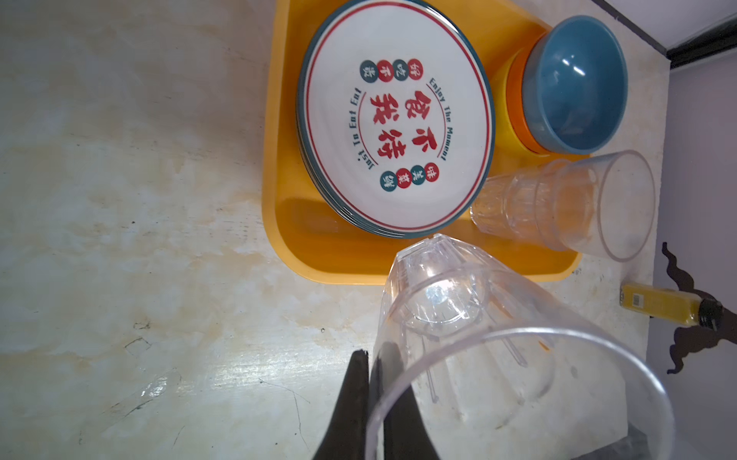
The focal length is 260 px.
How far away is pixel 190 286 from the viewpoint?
21.0 cm

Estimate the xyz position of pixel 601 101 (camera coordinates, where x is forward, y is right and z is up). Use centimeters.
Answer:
(26.9, 24.0, 11.5)

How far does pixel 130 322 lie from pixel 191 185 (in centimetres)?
10.7

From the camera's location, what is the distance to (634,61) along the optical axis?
47.1 centimetres

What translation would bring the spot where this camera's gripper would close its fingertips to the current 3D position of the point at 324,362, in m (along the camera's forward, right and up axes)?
(0.163, -0.046, -0.083)

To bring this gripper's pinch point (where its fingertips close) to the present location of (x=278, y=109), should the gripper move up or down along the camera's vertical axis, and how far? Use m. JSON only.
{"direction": "up", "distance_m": 0.116}

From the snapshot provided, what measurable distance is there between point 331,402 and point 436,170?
0.245m

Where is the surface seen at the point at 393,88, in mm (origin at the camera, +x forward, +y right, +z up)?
(245, 21, 116)

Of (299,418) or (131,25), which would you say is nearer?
(131,25)

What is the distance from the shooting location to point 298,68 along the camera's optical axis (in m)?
0.209

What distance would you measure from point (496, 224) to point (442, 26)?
19.7 cm

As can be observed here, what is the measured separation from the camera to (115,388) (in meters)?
0.193

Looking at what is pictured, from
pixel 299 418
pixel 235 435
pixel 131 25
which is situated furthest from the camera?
pixel 299 418

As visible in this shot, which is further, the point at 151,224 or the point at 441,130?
the point at 441,130

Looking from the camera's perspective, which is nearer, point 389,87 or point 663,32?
point 389,87

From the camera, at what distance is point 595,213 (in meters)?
0.196

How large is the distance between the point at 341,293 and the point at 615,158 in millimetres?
253

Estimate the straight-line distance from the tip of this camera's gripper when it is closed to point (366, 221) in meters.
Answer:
0.135

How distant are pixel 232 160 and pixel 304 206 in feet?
0.229

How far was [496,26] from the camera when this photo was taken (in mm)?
261

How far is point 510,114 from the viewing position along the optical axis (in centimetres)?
25.7

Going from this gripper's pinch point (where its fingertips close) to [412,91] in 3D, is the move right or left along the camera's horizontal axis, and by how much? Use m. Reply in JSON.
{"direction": "right", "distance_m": 0.040}

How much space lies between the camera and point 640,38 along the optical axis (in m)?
0.477

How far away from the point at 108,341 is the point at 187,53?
215mm

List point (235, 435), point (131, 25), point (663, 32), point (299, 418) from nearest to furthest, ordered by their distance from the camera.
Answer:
point (131, 25), point (235, 435), point (299, 418), point (663, 32)

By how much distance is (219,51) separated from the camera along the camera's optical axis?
0.212 m

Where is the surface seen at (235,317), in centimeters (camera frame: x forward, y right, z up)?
(22.4, -11.9, -8.0)
